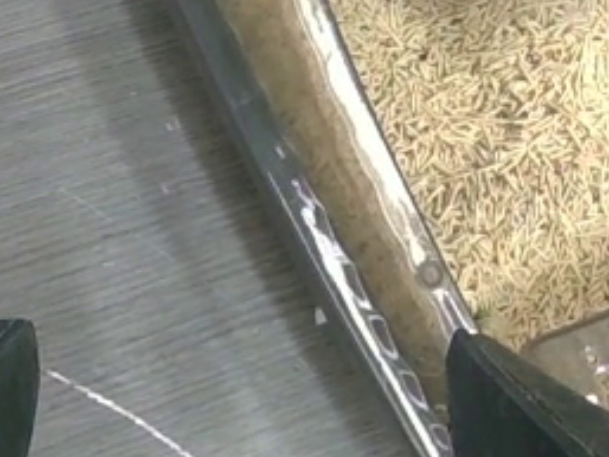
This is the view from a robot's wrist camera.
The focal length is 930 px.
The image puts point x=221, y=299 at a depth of 12.6 inches.
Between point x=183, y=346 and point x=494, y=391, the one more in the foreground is point x=494, y=391.
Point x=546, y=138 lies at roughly 13.1 inches from the camera.
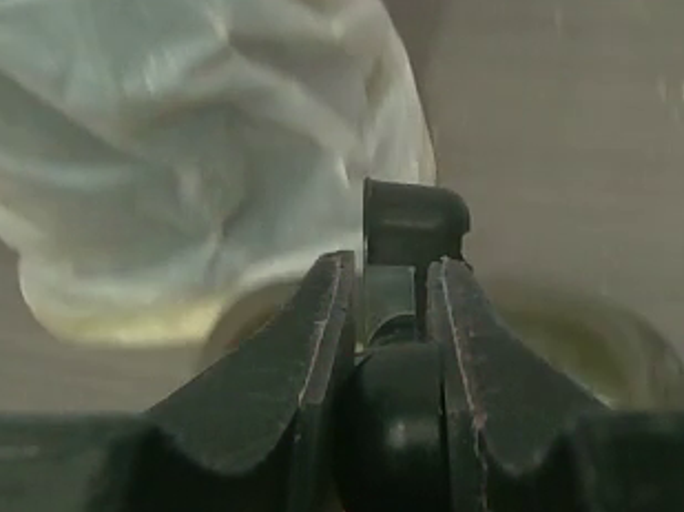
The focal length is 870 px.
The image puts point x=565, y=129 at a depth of 22.8 inches.
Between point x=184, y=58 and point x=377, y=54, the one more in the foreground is point x=184, y=58.
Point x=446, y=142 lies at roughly 23.6 inches from the camera.
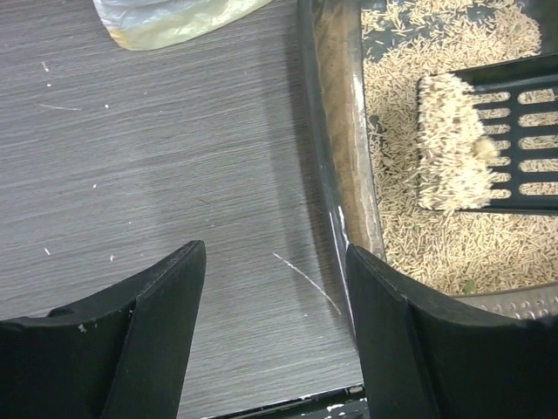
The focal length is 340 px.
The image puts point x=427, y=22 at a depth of 12.4 inches.
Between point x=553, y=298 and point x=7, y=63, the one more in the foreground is point x=553, y=298.
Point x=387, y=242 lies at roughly 11.2 inches from the camera.
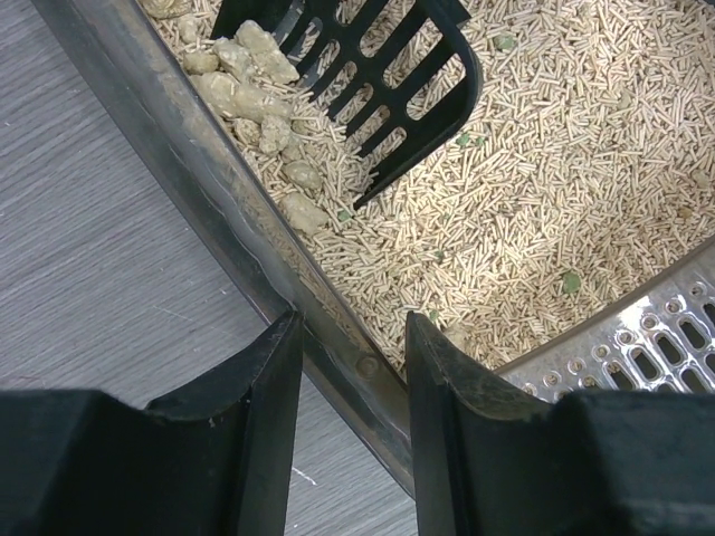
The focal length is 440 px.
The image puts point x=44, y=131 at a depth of 8.1 inches.
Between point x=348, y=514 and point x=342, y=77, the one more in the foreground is point x=342, y=77.
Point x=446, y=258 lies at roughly 7.7 inches from the camera.
